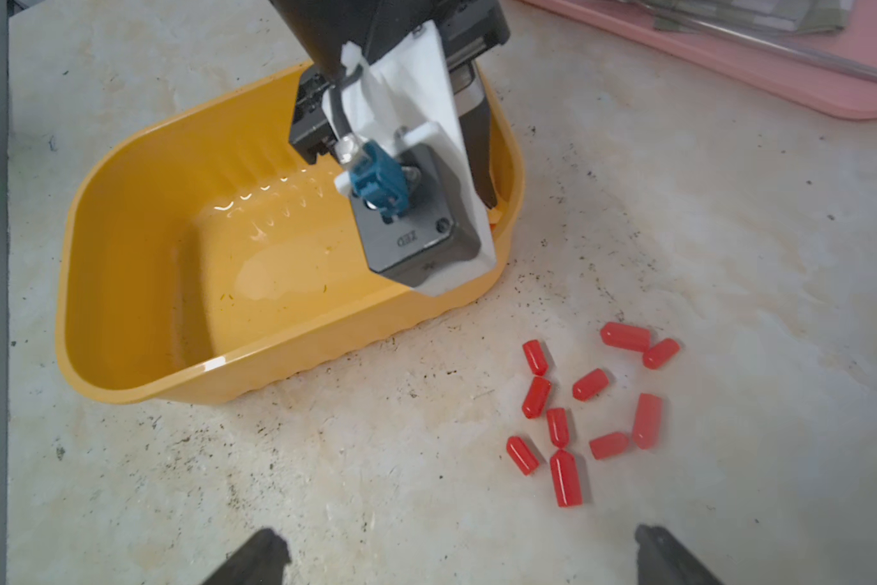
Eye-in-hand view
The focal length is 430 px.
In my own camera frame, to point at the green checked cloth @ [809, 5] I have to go up.
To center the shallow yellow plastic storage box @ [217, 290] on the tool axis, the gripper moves 6.4 inches left and 1.6 inches down.
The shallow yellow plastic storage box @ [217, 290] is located 9.9 inches from the end effector's fingertips.
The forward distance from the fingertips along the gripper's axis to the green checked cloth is 10.1 inches.
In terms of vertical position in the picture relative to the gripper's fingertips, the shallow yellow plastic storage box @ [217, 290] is further up.
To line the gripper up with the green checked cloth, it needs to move 8.5 inches right.
